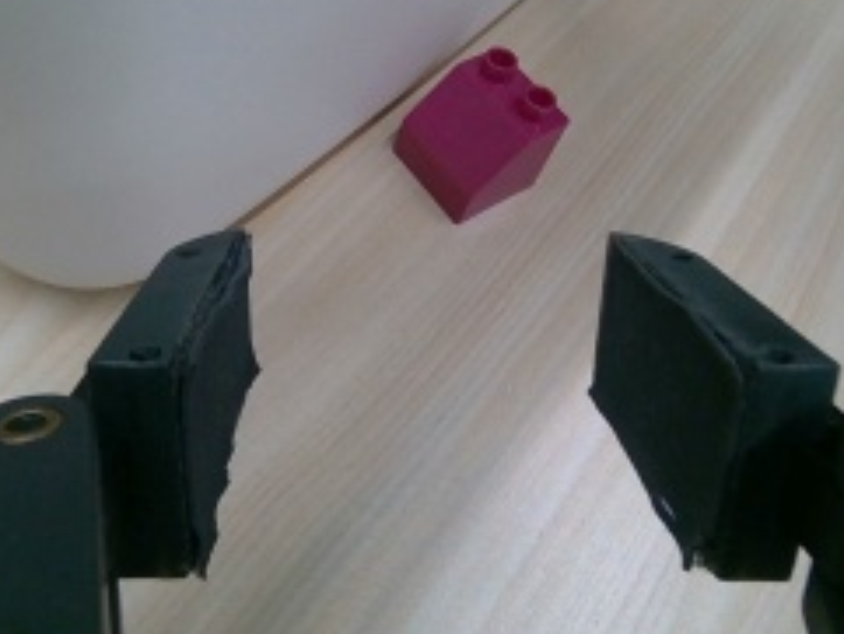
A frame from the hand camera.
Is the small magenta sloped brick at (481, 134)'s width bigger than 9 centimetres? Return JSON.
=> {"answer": false}
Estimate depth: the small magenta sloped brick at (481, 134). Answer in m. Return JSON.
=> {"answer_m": 0.207}
